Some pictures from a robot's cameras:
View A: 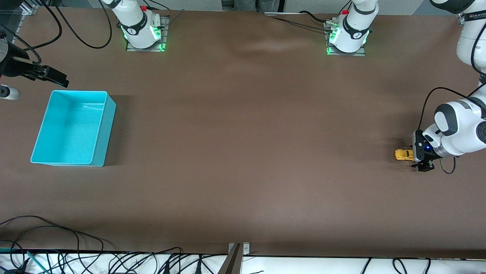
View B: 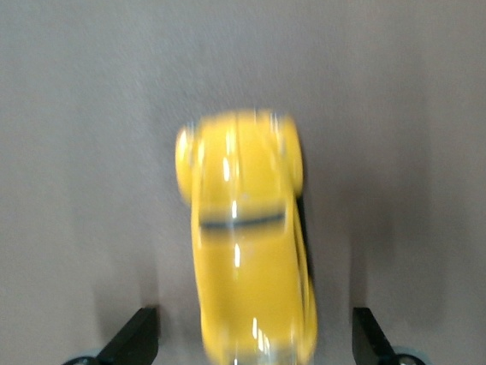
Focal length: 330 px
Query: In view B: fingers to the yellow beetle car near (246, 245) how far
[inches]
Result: 2.5 inches
